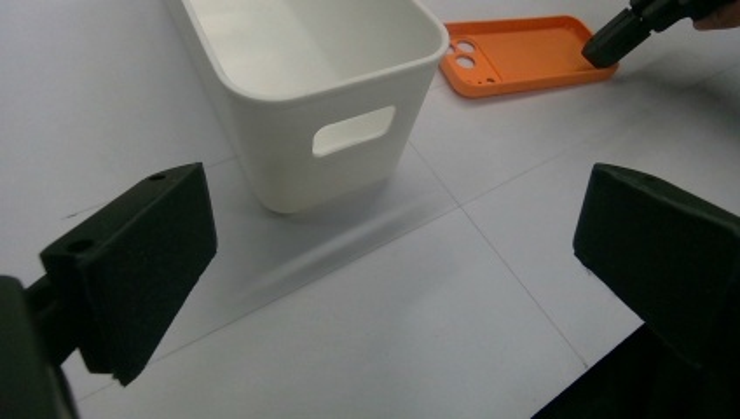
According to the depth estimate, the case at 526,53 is 315 millimetres from the camera.
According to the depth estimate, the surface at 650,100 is 307 millimetres from the camera.
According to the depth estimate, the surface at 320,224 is 213 millimetres from the camera.
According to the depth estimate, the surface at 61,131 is 224 millimetres from the camera.
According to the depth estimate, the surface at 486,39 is 319 millimetres from the camera.
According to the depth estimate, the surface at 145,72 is 256 millimetres from the camera.
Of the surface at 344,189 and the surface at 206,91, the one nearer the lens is the surface at 344,189.
